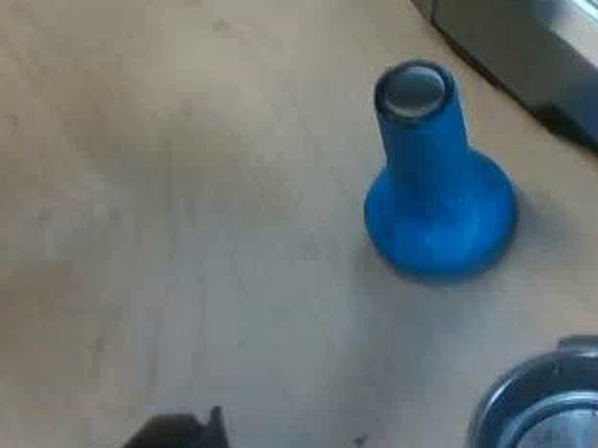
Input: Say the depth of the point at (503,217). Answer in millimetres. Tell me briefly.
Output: In camera coordinates, the point at (503,217) has a depth of 379 millimetres.
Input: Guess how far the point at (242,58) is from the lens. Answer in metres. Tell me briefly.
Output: The point at (242,58) appears at a camera distance of 0.462 metres.
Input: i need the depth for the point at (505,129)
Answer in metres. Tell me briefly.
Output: The point at (505,129) lies at roughly 0.415 metres from the camera.
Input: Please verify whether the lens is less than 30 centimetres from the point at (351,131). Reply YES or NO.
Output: NO
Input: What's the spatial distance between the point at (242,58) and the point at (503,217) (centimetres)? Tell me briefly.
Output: Between the point at (242,58) and the point at (503,217), the distance is 13.6 centimetres.
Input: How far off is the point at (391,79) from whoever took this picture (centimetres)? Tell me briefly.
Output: The camera is separated from the point at (391,79) by 34.8 centimetres.
